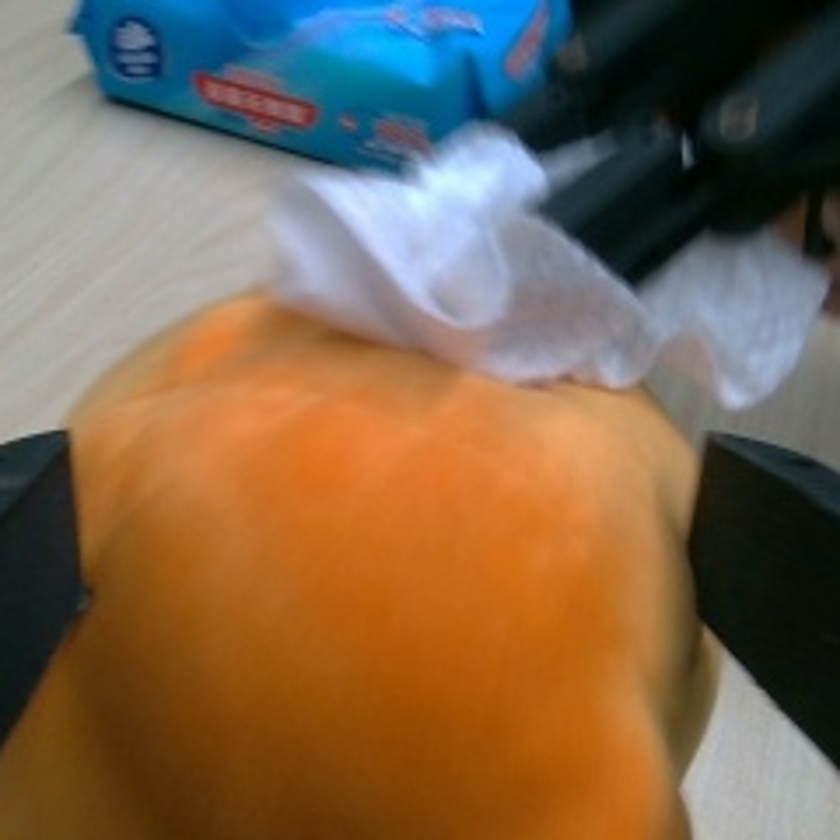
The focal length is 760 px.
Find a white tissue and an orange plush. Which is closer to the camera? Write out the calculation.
White tissue: pixel (432, 267), depth ≈ 10.3 cm
Orange plush: pixel (383, 652), depth ≈ 7.7 cm
Compare the depths: 7.7 < 10.3
Answer: orange plush
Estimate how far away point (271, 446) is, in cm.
10.2
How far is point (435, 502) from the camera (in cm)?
9.2
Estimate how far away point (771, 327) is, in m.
0.12
